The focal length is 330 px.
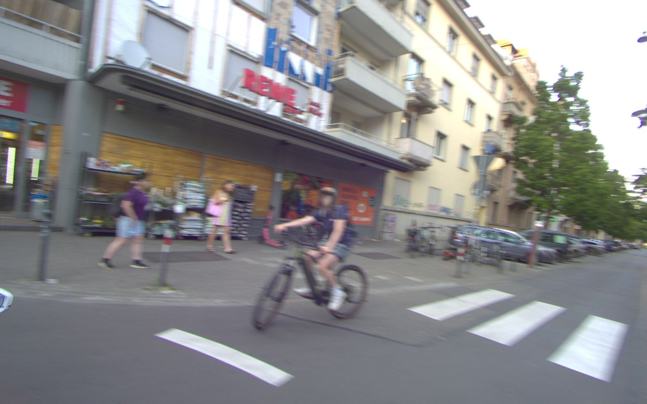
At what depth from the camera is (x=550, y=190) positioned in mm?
21940

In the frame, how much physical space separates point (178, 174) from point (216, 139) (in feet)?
5.16

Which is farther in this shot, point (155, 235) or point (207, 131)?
point (207, 131)

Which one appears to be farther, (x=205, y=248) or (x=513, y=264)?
(x=513, y=264)

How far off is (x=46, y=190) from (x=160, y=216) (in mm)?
2751

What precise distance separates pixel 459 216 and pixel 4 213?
2397 centimetres

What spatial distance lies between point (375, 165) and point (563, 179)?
45.2 feet

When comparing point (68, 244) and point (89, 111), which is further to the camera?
point (89, 111)

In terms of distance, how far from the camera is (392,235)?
57.1 feet

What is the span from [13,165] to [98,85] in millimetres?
4670

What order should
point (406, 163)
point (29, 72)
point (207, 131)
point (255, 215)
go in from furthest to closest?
point (406, 163) → point (255, 215) → point (207, 131) → point (29, 72)

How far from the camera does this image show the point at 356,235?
4.48m

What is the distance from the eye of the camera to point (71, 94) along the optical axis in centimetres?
782

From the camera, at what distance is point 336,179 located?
14311mm

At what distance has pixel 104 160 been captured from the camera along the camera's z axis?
8.26 meters

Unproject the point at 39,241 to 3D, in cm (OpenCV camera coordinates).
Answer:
(-554, 58, 645)

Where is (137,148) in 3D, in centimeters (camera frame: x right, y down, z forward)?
(-496, -158, 881)

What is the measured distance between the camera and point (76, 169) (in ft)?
25.7

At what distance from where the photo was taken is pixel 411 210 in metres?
19.2

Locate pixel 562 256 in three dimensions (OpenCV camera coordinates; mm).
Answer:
(14363, 2661, 20094)

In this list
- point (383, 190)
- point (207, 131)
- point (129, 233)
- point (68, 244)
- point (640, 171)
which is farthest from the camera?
point (640, 171)

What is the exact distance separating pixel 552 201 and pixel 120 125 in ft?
84.1

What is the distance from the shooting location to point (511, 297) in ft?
24.9
